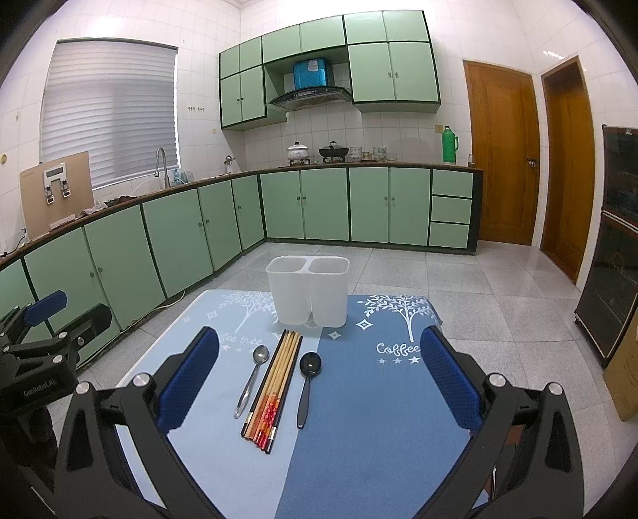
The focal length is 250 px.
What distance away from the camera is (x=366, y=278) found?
5.646 feet

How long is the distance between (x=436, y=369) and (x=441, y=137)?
8.750 ft

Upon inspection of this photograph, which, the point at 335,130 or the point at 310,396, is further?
the point at 335,130

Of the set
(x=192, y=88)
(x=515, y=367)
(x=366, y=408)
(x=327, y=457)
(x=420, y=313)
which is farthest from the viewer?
(x=192, y=88)

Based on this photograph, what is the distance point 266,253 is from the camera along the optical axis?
2337 millimetres

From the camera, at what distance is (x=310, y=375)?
352 mm

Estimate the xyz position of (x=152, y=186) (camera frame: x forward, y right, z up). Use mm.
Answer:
(1711, -1474, 655)

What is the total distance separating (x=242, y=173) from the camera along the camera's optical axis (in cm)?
215.9

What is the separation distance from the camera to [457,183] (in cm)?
173.9

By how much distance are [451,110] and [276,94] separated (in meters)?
1.906

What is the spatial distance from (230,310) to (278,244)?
2062 millimetres

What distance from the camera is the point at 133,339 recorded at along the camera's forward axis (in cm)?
113.1

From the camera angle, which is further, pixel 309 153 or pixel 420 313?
pixel 309 153

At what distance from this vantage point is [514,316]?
1.098 meters

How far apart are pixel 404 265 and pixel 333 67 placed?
2.260m

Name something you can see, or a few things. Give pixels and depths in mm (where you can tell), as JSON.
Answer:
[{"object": "white two-compartment utensil holder", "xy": [308, 290], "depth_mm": 444}, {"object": "black spoon", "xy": [307, 383], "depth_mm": 339}, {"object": "metal spoon", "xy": [251, 379], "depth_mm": 347}, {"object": "mat", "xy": [379, 419], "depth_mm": 270}, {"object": "cardboard box", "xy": [626, 371]}, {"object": "dark cabinet", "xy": [614, 248]}]

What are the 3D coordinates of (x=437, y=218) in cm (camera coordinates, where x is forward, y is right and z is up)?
(192.7, 102.2, 36.5)

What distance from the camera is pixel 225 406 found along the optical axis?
29.8cm
